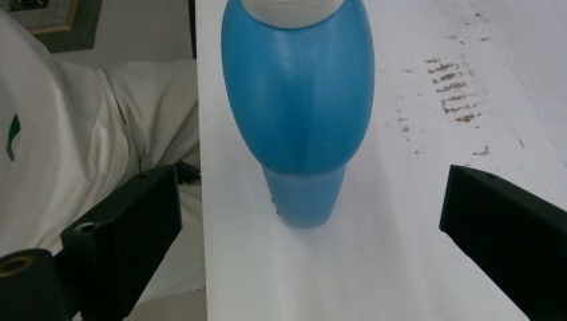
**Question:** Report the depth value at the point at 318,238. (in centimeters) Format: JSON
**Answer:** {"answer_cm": 23.2}

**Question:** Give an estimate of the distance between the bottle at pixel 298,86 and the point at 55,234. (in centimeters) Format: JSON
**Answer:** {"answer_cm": 38.2}

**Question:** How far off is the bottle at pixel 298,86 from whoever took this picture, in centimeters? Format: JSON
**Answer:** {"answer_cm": 8.6}

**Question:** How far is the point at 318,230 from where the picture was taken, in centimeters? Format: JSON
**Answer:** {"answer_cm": 23.5}

